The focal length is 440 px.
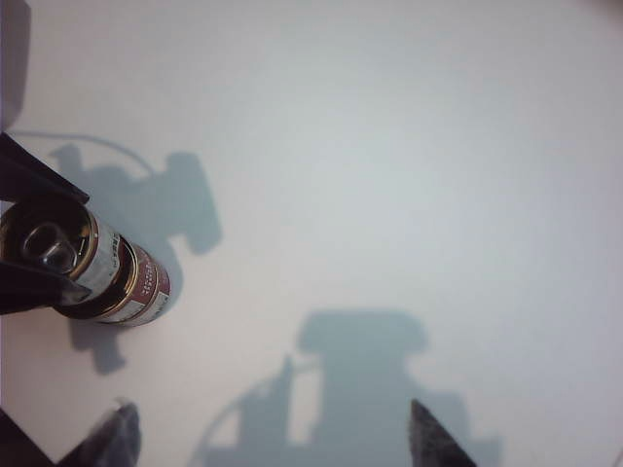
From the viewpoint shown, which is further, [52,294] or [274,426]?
[274,426]

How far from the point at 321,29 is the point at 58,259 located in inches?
11.74

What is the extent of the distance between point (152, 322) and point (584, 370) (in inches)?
12.82

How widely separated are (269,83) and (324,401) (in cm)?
26.2

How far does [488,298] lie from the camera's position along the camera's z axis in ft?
1.138

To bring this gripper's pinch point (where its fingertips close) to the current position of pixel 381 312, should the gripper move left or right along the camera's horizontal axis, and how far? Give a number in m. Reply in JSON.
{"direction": "right", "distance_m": 0.058}

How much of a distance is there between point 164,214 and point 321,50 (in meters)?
0.199

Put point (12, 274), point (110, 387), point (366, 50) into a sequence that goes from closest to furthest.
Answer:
1. point (12, 274)
2. point (110, 387)
3. point (366, 50)

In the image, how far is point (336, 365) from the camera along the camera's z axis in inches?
12.77

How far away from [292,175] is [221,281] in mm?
102

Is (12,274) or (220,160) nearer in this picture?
(12,274)

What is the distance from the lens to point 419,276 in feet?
1.139

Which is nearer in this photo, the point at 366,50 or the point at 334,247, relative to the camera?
the point at 334,247

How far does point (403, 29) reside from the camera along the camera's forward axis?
407 millimetres

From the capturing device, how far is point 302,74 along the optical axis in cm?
38.7

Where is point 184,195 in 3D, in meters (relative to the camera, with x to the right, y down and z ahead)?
(-0.105, -0.029, 0.349)

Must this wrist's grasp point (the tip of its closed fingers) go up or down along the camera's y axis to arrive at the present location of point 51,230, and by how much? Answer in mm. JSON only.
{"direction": "up", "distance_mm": 38}

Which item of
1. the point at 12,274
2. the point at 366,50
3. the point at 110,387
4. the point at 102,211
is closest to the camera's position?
the point at 12,274

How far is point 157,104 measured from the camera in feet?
1.208

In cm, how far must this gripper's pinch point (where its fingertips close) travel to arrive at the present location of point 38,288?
14.6

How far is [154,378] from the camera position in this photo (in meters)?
0.312

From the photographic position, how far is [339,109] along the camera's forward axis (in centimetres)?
38.1

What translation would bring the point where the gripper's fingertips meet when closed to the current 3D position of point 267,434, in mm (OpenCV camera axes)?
(-26, 103, 213)

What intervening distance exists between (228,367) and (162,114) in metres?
0.210

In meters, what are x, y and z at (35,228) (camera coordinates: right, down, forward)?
(-0.139, -0.002, 0.220)

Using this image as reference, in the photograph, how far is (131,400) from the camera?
1.009ft

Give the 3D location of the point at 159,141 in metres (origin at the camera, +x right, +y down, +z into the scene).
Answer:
(-0.128, -0.073, 0.360)
